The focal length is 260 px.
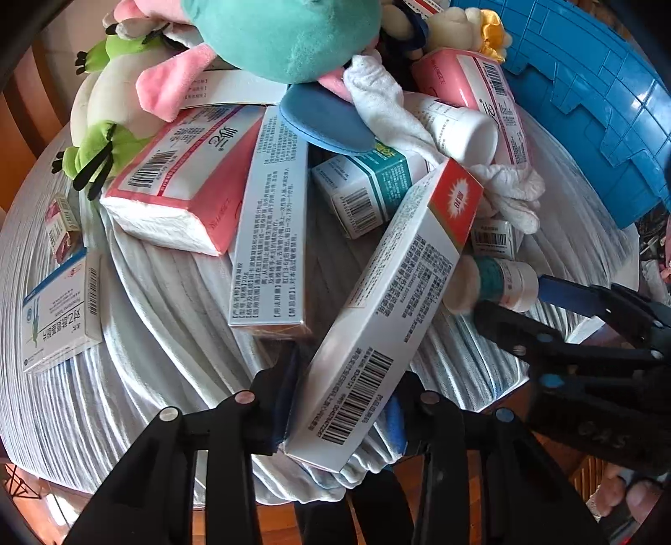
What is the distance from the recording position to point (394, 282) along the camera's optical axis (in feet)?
0.265

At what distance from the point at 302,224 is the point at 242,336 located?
0.197ft

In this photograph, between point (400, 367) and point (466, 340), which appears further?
point (466, 340)

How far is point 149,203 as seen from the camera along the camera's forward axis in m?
0.091

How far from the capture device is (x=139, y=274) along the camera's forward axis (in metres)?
0.115

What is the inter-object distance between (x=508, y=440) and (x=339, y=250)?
0.368 feet

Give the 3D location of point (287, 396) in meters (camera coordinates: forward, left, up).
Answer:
(0.083, 0.016, -0.041)

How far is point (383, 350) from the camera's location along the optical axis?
0.080m

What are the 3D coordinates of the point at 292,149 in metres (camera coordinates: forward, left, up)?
(0.112, 0.020, 0.063)

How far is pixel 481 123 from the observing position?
9.1 centimetres

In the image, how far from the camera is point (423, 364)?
0.119 metres

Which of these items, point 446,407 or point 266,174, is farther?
point 266,174

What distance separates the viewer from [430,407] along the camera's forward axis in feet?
0.231

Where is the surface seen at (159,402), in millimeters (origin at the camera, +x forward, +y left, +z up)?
(100, 91, -64)

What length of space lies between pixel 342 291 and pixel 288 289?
42mm

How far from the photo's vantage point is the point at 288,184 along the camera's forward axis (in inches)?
4.12

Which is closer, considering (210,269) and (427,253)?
(427,253)

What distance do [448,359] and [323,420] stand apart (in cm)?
7.7

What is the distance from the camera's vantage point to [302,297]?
0.089 meters

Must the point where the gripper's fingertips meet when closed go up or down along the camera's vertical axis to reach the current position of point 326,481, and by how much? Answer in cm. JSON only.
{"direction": "down", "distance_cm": 7.1}

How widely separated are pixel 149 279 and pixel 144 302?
13 millimetres

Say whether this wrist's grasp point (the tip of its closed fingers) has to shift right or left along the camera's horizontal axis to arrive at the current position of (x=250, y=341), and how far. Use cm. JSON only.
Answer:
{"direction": "left", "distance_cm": 3.8}

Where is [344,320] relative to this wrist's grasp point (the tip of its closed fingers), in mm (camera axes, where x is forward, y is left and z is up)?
(-39, -4, 21)

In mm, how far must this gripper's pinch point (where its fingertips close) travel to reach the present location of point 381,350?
55
